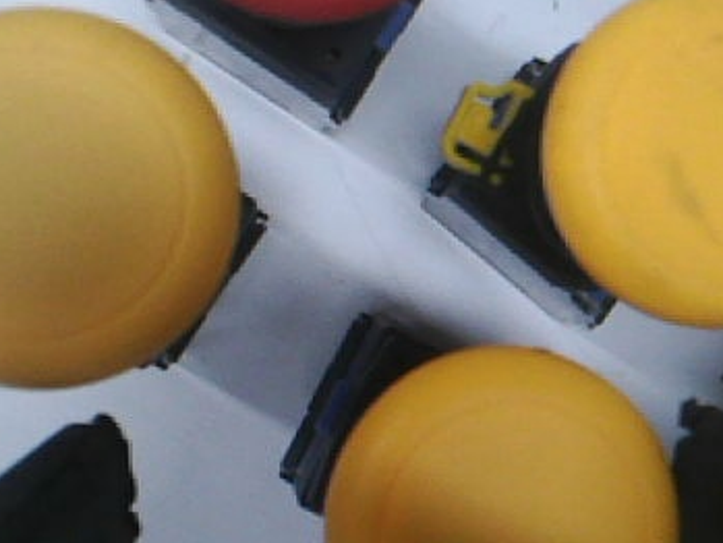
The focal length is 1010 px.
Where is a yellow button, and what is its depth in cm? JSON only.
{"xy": [40, 202], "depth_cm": 10.0}
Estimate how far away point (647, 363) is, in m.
0.19
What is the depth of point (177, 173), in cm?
10.2
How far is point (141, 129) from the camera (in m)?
0.10
